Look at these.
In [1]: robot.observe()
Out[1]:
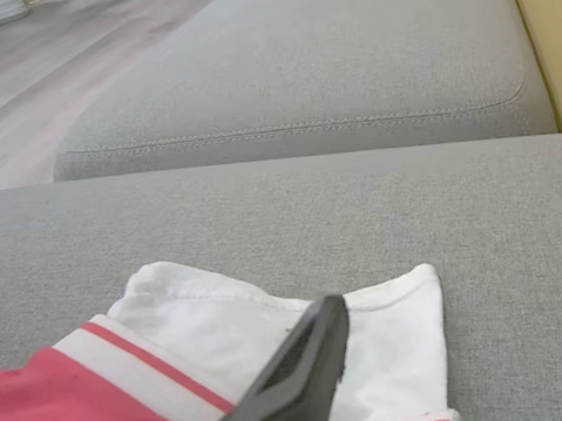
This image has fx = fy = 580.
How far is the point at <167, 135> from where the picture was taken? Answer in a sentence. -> That's 26.5 in.
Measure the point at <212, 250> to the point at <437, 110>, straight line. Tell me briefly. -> Roughly 12.6 in.
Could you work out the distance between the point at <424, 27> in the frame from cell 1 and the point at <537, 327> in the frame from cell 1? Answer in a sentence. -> My estimate is 22.2 in.
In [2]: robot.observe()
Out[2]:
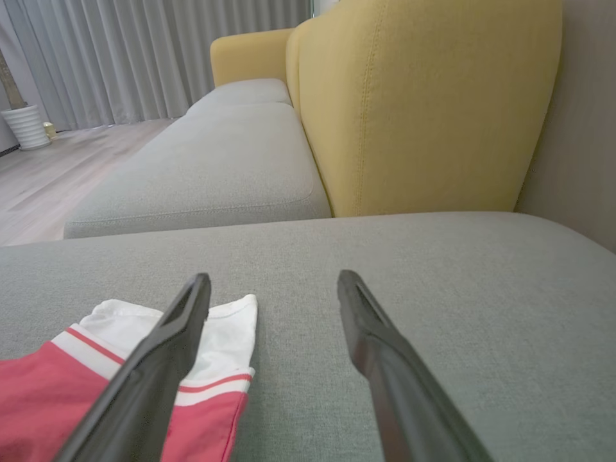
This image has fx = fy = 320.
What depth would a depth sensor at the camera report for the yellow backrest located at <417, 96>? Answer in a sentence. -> The yellow backrest located at <417, 96> sits about 19.1 in away.
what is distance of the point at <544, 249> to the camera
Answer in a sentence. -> Its depth is about 14.9 in.
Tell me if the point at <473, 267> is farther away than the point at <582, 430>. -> Yes.
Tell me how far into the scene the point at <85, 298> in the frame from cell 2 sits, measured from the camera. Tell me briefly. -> Approximately 11.8 in.
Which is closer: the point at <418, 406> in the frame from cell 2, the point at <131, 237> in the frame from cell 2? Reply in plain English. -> The point at <418, 406> in the frame from cell 2, it seems.
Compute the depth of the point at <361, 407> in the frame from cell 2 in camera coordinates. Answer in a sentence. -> I'd estimate 8.1 in.
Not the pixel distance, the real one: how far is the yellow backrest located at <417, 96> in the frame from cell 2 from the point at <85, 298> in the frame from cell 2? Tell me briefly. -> 19.8 in or so.
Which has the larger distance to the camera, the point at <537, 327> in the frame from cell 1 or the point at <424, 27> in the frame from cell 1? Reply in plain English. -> Looks like the point at <424, 27> in the frame from cell 1.
